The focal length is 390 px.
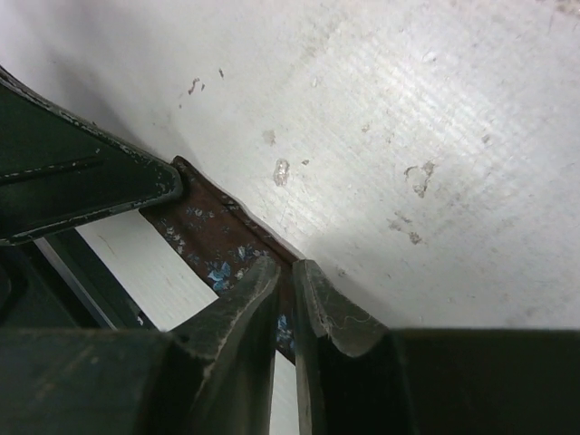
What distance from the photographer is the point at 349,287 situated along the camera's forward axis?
0.172 m

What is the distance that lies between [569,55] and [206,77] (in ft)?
0.491

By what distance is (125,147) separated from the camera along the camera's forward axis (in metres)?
0.168

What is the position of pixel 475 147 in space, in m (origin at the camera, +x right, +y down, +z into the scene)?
(0.072, -0.027, 0.151)

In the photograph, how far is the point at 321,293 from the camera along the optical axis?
4.06 inches

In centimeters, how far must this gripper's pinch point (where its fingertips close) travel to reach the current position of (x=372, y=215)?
4.5

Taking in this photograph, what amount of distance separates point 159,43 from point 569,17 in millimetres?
177

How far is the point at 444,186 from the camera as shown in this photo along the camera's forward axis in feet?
0.511

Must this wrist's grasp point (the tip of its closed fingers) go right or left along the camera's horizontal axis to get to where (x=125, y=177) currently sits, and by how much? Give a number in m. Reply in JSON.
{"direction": "left", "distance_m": 0.069}

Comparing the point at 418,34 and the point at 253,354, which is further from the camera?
the point at 418,34

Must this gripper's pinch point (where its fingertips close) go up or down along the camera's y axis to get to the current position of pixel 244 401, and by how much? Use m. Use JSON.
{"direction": "down", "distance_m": 0.020}

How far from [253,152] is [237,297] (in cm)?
9.7

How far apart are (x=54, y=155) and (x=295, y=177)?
9.9 cm

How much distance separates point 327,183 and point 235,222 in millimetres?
47

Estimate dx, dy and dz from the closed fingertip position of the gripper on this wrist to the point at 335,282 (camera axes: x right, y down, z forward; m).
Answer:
(0.022, 0.011, 0.024)

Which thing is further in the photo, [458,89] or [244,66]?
[244,66]

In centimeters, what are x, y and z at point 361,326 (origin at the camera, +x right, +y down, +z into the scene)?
(1.5, 2.3, 8.1)

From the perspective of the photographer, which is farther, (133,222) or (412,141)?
(133,222)

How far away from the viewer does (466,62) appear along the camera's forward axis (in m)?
0.150

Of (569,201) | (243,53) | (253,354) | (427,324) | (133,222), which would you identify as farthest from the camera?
(133,222)

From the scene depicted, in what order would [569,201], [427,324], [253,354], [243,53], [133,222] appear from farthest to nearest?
1. [133,222]
2. [243,53]
3. [427,324]
4. [569,201]
5. [253,354]

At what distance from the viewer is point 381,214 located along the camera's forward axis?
165 mm

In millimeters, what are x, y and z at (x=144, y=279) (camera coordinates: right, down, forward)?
(-78, 33, 210)

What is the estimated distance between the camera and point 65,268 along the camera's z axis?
239 millimetres

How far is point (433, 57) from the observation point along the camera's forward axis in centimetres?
15.4

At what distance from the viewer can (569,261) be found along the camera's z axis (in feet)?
0.467
